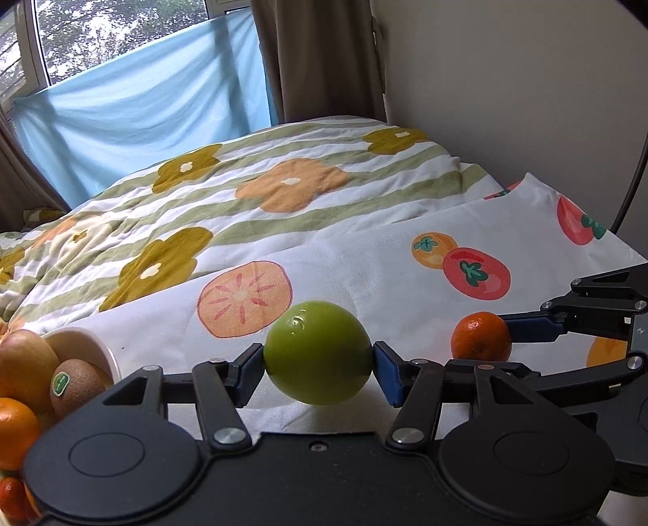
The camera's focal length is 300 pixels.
(1) Pixel (137, 329) and pixel (179, 114): which one is nearer to the camera?
Solution: pixel (137, 329)
(2) how far between pixel (190, 321) and pixel (229, 174)
[millimetres] Roughly is fine.
Solution: 729
(3) I need to know which is nearer the camera, pixel (190, 321) or pixel (329, 34).
Solution: pixel (190, 321)
(4) distance camera pixel (229, 174)
[millimetres] Roughly is fine.
Solution: 844
(5) how far between pixel (555, 177) and pixel (137, 329)
[millimetres] Roughly is fine.
Solution: 930
(6) Let me know the depth of pixel (555, 177). [millimetres] Roughly is fine.
Solution: 591
